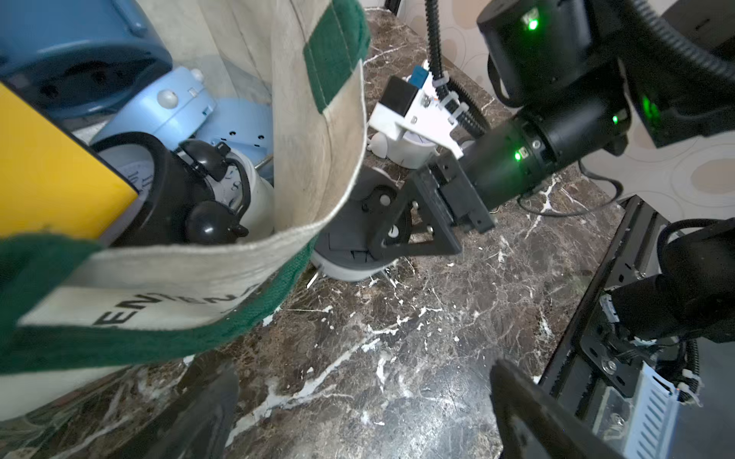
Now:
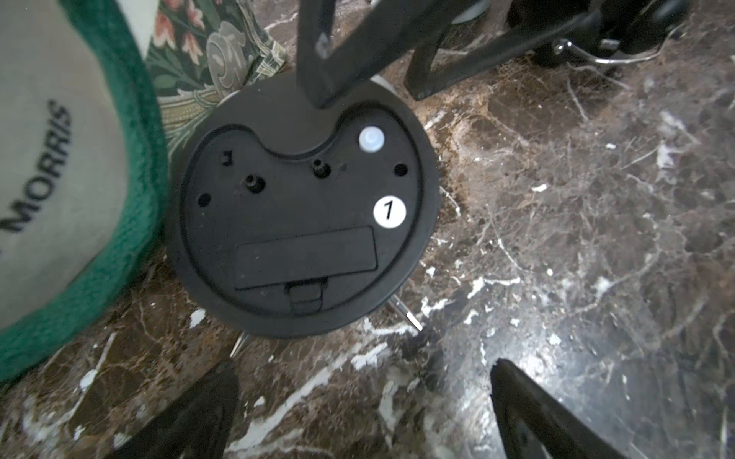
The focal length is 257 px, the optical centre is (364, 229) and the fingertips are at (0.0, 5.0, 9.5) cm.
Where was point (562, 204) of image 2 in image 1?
[460, 274]
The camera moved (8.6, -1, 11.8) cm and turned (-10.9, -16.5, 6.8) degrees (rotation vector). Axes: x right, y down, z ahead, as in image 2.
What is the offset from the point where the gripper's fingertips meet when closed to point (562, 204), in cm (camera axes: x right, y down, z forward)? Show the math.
In image 1: (460, 274)
Lens distortion: small
Without the rotation = (460, 274) rotated by (10.9, 16.5, -6.8) degrees = (558, 209)
Disparity in y = 209 − 204 = 5 px, too small to triangulate
Depth ≈ 15.5 cm
Right of the camera = (x − centre x) × depth / focal length = (562 − 364) × 15.5 / 257 = 11.9 cm
Down from the camera = (y − centre y) × depth / focal length = (204 − 229) × 15.5 / 257 = -1.5 cm
From the fingertips = (right, down, depth) − fingertips = (11.9, -1.5, 15.5) − (0.0, 5.0, 9.5) = (11.9, -6.5, 6.0) cm
Between the fingers? no
